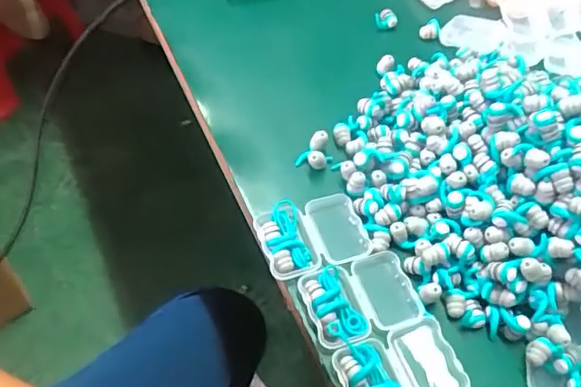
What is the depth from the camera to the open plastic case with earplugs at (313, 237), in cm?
40.0
